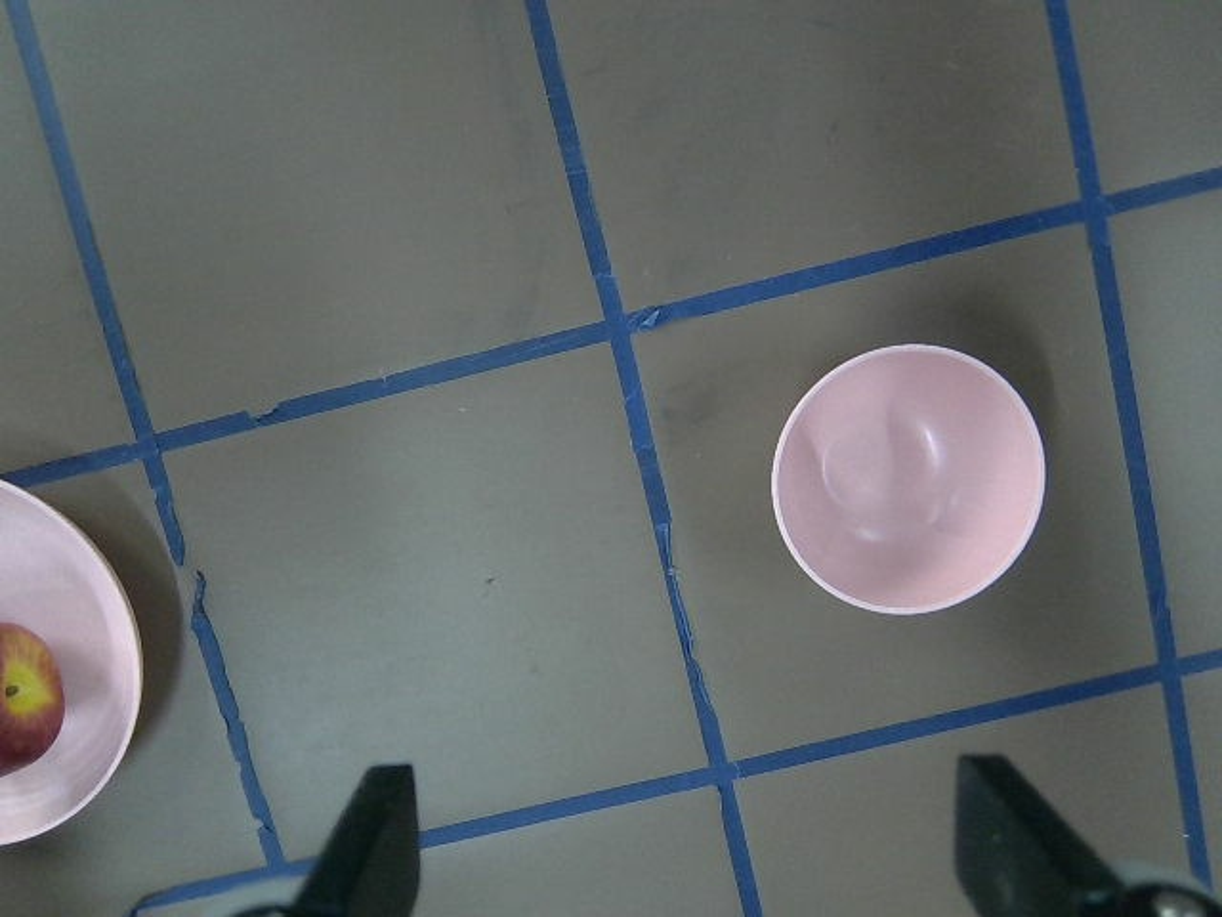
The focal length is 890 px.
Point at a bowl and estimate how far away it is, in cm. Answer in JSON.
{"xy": [909, 453], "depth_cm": 43.3}
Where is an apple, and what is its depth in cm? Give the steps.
Pixel: (31, 686)
Edges: (32, 633), (32, 761)
Size in the image = 761 − 633 = 128 px
Real size ≈ 6.1 cm
Distance = focal length × real size ÷ size in the image = 890 × 6.1 ÷ 128 = 42.4 cm
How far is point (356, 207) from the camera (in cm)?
42.5
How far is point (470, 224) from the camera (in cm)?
42.5
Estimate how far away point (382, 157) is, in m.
0.422
